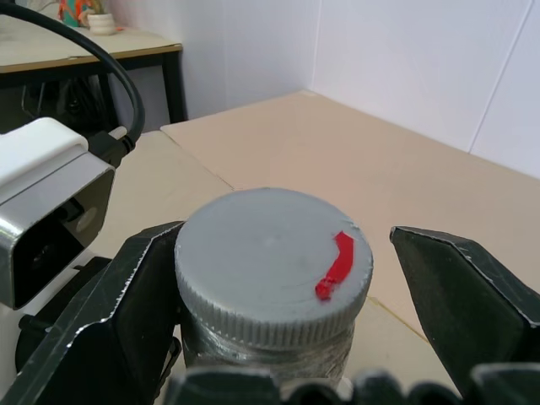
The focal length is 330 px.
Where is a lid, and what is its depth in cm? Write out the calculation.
Pixel: (272, 262)
Edge pixels: (176, 268), (371, 268)
Span in pixels = 371 - 176 = 195 px
True span ~ 4.4 cm
Distance = focal length * true span / span in pixels = 330 * 4.4 / 195 = 7.4 cm
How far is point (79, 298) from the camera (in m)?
0.06
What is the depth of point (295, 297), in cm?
6.4
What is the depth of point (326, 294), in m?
0.07
